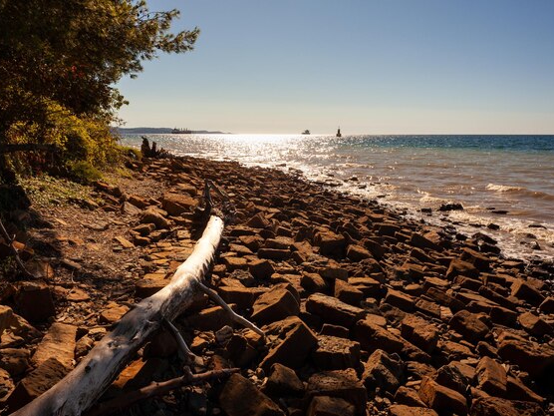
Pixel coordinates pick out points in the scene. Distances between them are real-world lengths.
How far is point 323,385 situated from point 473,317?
10.3 feet

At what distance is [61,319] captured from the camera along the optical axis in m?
3.78

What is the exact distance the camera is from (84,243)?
5.71m

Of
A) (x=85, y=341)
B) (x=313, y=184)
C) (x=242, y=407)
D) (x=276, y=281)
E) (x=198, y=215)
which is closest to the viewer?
(x=242, y=407)

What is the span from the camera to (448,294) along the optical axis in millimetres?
6245

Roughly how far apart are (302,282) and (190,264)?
1815mm

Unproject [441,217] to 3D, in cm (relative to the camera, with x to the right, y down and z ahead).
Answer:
(618, 38, 1378)

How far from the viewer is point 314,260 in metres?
6.93

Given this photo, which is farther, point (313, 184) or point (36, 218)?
point (313, 184)

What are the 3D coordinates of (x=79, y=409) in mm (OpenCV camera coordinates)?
(-1298, 1321, 2331)

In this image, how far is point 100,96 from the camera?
7324mm

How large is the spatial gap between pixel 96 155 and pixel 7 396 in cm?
971

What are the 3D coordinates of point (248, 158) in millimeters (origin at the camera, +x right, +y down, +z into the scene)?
(-3389, -5909, 42849)

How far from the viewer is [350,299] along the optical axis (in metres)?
5.24

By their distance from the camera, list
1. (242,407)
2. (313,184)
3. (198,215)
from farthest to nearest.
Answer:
(313,184) → (198,215) → (242,407)

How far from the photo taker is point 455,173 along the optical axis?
88.5 ft

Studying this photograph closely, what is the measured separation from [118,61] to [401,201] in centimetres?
1402

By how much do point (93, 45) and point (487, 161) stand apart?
39.9m

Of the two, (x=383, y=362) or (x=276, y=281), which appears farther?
(x=276, y=281)

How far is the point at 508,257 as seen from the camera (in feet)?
31.1

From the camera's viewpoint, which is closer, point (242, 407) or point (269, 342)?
point (242, 407)

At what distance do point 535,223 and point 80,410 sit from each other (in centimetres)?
1439

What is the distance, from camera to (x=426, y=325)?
4.71 meters
